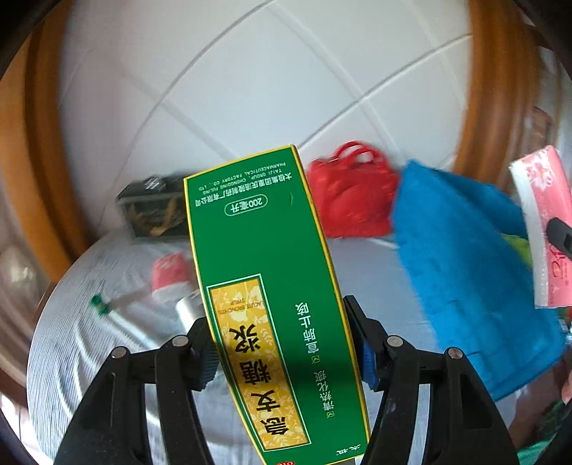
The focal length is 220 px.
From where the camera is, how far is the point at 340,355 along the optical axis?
7.8 centimetres

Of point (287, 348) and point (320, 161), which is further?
point (320, 161)

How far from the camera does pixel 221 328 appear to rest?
82 millimetres

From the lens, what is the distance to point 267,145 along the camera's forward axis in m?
0.617

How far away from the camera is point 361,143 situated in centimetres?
57.8

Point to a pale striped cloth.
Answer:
[107, 343]

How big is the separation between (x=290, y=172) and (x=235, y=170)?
0.025 meters

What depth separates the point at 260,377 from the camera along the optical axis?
0.076m

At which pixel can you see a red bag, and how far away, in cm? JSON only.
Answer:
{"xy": [350, 193], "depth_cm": 57.2}

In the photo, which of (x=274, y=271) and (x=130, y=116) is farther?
(x=130, y=116)

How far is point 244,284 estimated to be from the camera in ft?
0.281

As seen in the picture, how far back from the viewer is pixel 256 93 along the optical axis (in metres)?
0.518

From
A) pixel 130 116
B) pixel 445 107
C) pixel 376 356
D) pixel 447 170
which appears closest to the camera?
pixel 376 356

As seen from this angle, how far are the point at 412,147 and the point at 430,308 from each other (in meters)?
0.565

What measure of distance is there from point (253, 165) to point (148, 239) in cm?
67.8

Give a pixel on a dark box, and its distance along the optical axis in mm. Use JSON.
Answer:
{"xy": [154, 207], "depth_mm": 558}

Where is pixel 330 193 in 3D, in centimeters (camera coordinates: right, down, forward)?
(12.5, -12.7, 57.5)

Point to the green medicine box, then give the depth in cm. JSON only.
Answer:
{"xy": [271, 297], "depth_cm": 8.4}

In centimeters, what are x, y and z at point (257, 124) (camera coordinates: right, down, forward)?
(-7.5, -33.7, 57.6)

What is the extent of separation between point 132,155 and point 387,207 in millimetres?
826

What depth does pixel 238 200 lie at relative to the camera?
0.093 metres
